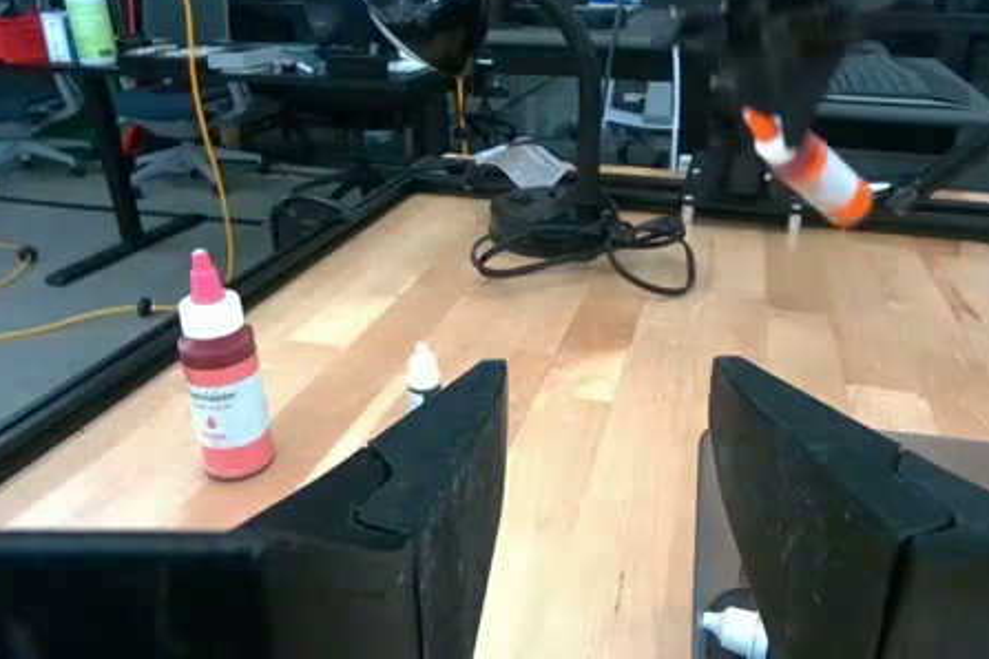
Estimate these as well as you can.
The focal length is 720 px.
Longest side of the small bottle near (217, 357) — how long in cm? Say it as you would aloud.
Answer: Twelve centimetres
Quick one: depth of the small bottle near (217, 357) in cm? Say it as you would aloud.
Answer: Thirty-four centimetres
